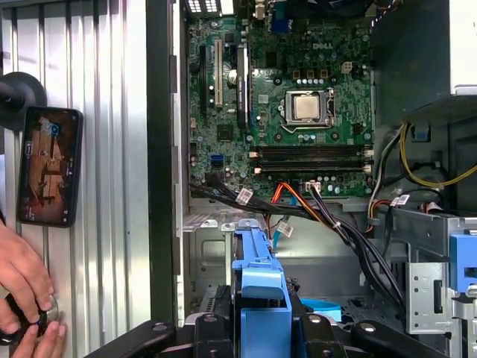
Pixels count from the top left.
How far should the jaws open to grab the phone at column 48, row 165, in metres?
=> 0.083 m.
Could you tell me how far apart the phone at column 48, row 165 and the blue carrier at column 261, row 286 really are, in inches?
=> 15.8 in.
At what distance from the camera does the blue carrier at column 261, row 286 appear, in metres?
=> 0.121 m.
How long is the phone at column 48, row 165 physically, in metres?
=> 0.164 m.
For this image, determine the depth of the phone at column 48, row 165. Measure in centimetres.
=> 40.7 cm.
